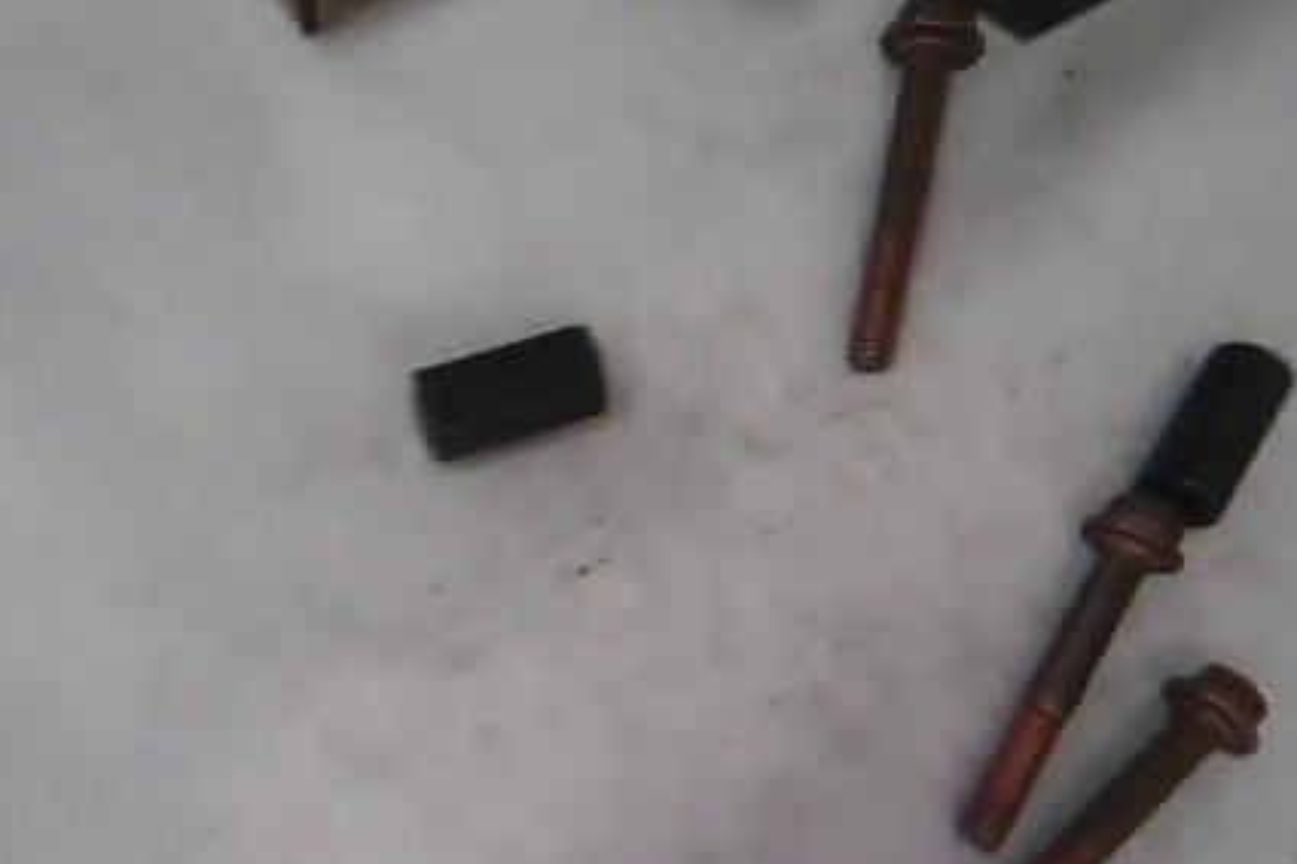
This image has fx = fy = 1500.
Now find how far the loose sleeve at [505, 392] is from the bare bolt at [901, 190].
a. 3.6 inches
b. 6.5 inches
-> a.
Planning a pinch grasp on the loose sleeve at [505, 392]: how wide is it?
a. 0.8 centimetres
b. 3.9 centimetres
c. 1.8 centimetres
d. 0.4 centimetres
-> c.
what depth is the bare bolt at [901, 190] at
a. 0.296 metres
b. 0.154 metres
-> a.
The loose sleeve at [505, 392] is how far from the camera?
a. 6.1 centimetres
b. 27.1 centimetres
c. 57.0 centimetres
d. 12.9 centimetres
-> b.
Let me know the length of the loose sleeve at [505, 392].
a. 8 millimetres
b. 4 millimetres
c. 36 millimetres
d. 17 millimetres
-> c.
